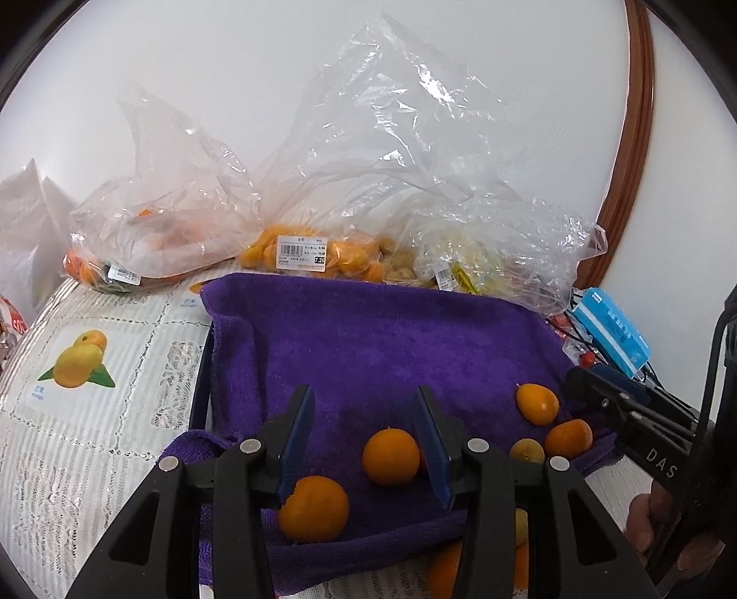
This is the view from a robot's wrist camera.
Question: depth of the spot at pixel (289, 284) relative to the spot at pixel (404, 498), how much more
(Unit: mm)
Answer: 93 millimetres

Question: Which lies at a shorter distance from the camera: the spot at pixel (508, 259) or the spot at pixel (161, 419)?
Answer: the spot at pixel (161, 419)

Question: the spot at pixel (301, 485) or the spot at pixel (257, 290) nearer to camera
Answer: the spot at pixel (301, 485)

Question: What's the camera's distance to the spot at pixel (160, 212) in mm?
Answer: 178 millimetres

